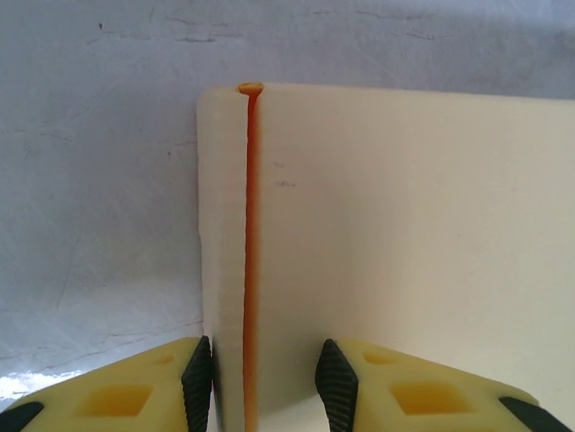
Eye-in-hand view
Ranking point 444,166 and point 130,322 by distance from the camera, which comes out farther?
point 130,322
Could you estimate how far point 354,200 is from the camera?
around 8.5 centimeters
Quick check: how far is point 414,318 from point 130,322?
around 7.6 centimeters
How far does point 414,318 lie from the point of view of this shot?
around 9.7 centimeters
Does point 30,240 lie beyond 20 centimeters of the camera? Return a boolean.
false
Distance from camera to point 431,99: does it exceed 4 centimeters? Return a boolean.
true
